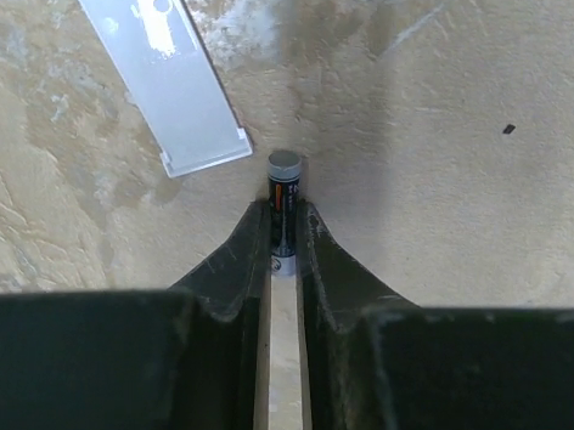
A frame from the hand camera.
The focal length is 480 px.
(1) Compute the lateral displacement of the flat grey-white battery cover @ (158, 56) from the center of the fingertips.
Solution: Just about 3.2 cm left.
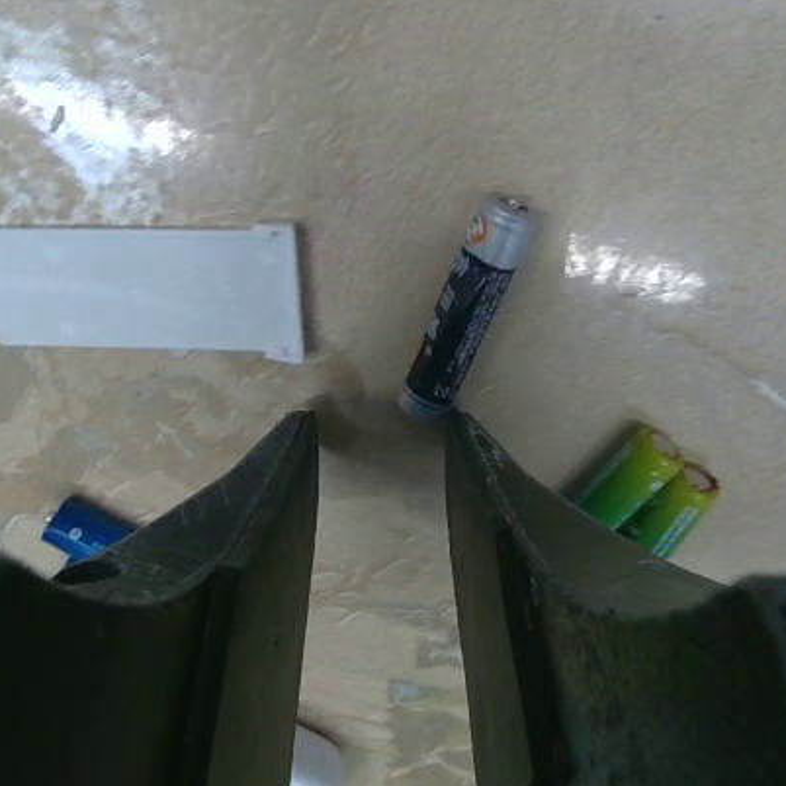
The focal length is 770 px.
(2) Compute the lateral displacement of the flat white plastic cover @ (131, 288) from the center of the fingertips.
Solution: Just about 4.6 cm left.
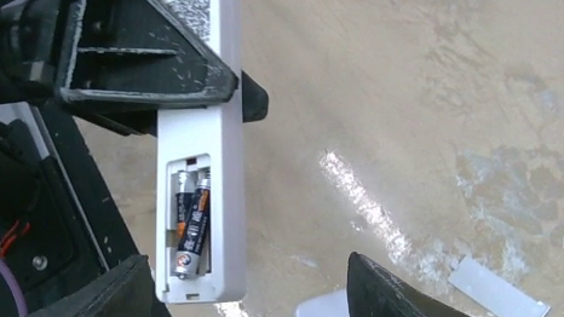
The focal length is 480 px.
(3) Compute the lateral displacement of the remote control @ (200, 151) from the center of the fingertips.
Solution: Just about 2.1 cm left.
